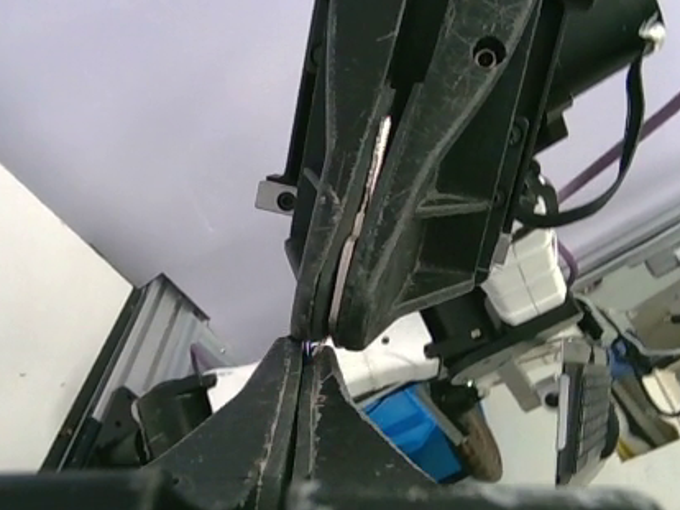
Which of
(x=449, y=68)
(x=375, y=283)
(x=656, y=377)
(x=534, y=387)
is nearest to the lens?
(x=375, y=283)

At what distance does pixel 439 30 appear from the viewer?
0.164 m

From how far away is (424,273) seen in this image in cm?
17.9

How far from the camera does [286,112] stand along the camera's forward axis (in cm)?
73.0

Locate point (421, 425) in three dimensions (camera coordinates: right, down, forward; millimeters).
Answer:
(147, 307, 1156)

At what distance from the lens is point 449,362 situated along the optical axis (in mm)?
549

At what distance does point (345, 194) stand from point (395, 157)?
0.016m

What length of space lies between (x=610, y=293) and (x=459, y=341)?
0.353 metres

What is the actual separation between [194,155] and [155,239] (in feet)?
0.420

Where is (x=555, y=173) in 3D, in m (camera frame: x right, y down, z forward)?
(0.247, -0.092, 0.745)

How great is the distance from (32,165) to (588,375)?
2.284 ft

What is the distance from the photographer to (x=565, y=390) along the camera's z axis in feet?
2.316

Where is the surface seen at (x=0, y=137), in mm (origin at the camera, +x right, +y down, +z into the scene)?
(-396, -137, 747)

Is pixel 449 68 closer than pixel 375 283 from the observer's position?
No

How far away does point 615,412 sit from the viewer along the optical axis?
0.988m

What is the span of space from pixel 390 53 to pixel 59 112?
673mm

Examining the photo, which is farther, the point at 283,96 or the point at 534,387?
the point at 534,387

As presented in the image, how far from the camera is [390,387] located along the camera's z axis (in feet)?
1.878

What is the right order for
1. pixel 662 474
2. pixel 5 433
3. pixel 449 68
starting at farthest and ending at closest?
pixel 662 474, pixel 5 433, pixel 449 68

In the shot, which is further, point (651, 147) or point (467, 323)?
point (651, 147)

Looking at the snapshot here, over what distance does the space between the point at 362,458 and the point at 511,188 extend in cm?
12.5

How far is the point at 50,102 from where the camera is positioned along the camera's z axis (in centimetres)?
72.7

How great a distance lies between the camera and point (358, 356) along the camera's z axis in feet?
1.765
